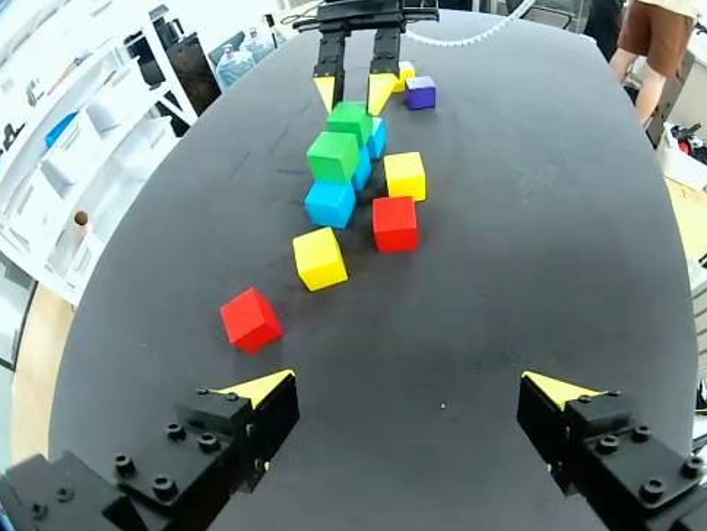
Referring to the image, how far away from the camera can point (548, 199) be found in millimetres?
231

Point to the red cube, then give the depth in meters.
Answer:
(250,321), 0.201 meters

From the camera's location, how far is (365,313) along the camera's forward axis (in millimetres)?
217

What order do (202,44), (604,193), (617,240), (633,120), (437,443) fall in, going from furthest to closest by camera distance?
(202,44) > (633,120) > (604,193) > (617,240) > (437,443)

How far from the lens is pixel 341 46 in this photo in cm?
23.0

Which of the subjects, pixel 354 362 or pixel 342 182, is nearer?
pixel 354 362

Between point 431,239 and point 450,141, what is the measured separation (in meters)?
0.124

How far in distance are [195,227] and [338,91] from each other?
0.200 metres

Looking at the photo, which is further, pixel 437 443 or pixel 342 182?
pixel 342 182

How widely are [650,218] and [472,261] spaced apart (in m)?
0.208

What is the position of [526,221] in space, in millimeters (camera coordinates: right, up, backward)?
(143, 37, -225)

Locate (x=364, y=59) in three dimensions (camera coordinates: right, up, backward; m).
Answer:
(0.004, 0.333, -0.420)

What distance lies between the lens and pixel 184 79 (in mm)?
1499

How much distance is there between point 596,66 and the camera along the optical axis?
341mm

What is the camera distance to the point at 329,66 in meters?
0.233

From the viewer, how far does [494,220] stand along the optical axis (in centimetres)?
23.2

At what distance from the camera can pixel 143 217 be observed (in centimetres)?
33.7

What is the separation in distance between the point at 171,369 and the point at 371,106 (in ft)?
0.929
